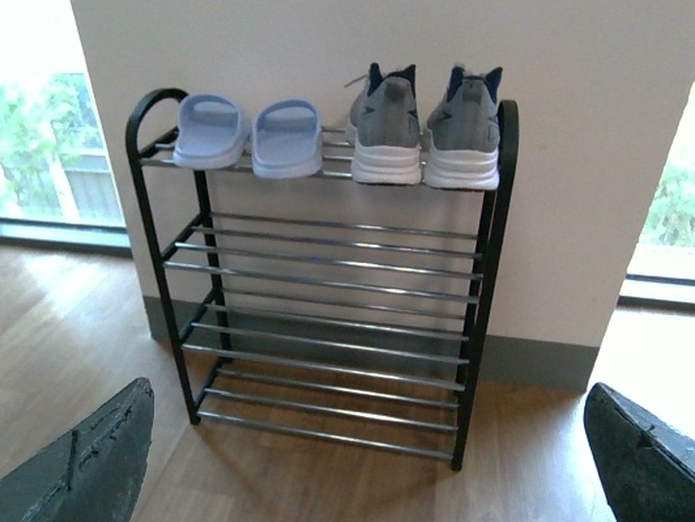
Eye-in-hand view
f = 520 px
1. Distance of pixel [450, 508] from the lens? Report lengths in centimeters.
81.5 centimeters
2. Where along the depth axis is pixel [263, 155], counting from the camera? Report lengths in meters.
0.665 meters
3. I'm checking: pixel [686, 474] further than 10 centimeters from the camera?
No
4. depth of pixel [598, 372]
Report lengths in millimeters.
1073 millimeters
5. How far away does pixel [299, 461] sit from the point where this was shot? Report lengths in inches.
35.0 inches
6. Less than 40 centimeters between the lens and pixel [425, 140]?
No
